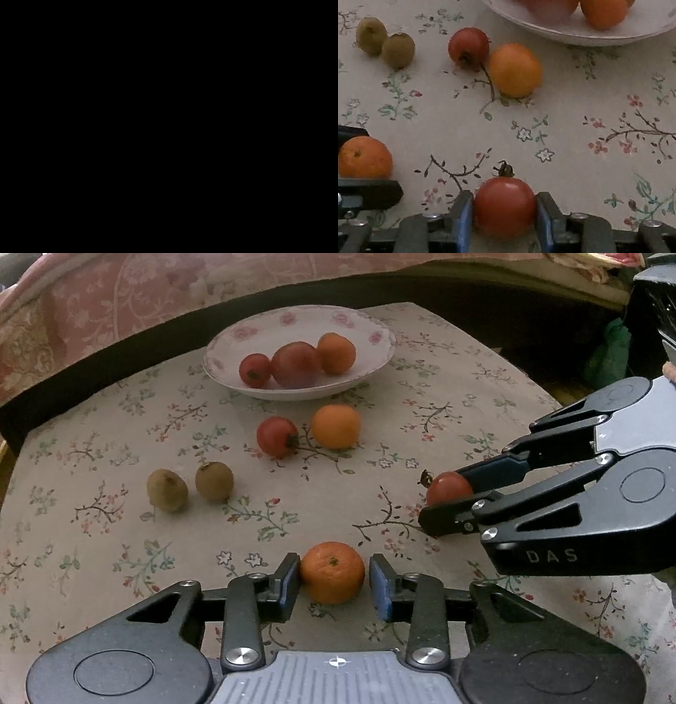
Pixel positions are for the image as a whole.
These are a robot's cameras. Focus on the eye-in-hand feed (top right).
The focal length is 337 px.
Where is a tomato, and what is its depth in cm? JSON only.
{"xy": [505, 205], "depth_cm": 13.4}
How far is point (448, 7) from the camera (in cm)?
28.6
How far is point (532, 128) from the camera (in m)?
0.20
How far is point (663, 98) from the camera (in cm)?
20.4
